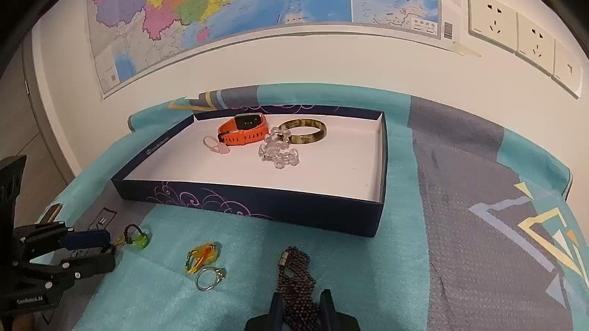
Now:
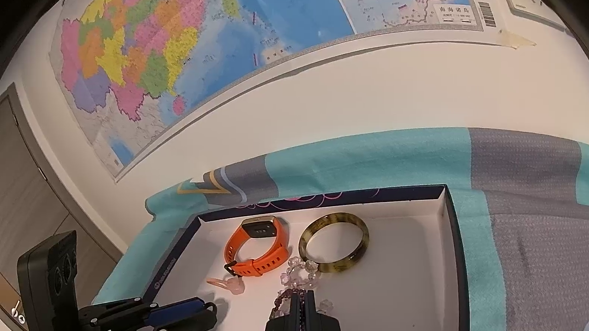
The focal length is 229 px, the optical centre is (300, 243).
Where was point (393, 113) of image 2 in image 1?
[360, 75]
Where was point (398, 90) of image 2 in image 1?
[368, 61]
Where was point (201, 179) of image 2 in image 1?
[196, 97]
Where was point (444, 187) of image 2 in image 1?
[382, 113]
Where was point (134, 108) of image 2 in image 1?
[158, 29]
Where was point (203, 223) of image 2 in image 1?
[196, 120]
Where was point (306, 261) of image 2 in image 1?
[282, 134]
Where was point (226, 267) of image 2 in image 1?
[220, 136]
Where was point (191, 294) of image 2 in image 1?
[179, 159]
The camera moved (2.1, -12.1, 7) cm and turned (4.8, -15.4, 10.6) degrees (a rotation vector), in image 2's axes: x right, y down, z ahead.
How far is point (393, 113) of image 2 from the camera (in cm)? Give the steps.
Same point in image 1: (360, 75)
Lens distortion: too large to triangulate
Estimated depth ≈ 20.0 cm
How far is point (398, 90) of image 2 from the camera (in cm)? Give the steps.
Same point in image 1: (368, 61)
Lens distortion: too large to triangulate
Estimated depth ≈ 17.8 cm
